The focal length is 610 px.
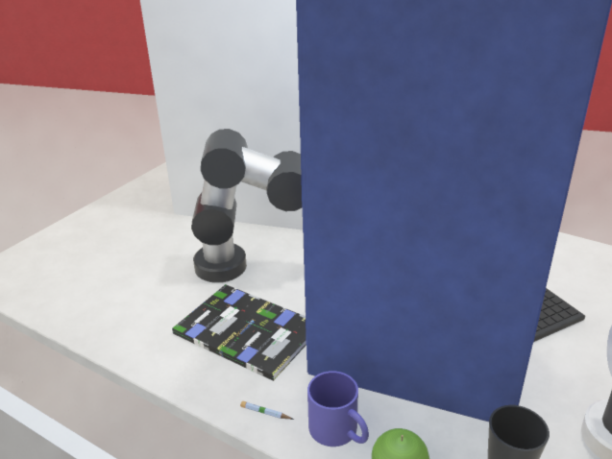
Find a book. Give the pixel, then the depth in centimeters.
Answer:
(246,330), 112.3 centimeters

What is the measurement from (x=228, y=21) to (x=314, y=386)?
733 millimetres

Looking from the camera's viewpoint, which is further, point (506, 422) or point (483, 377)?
point (483, 377)

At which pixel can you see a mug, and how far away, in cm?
[337,420], 88.8 cm

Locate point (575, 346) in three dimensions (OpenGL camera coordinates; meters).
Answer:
(0.477, -0.207, -1.089)

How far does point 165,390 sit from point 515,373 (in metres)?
0.556

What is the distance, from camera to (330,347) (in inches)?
39.13

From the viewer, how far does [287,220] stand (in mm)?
1436

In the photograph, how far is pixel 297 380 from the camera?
1034 mm

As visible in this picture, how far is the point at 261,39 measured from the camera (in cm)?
122.4

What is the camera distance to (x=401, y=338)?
3.050 ft

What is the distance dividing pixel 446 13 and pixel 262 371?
64.1 centimetres

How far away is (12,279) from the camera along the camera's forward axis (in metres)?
1.297

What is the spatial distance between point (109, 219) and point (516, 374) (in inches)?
40.35

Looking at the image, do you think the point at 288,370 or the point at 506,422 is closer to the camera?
the point at 506,422

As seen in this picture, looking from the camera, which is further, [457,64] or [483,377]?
[483,377]

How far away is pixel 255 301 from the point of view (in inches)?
47.09

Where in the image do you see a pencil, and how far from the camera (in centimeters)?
(264, 410), 96.9 centimeters

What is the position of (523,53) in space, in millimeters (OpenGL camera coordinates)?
(234, 190, -662)

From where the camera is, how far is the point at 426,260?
0.842m
